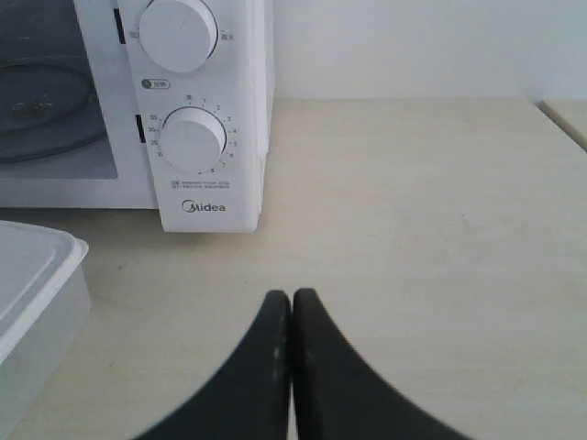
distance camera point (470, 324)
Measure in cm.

Approx. 32.8 cm.

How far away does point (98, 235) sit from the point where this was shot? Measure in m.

Approx. 0.413 m.

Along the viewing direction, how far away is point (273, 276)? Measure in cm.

Approx. 36.8 cm.

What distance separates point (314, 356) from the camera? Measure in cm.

Approx. 8.4 cm.

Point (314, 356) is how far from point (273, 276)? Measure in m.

Approx. 0.287 m.

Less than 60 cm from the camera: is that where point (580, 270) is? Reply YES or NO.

YES.

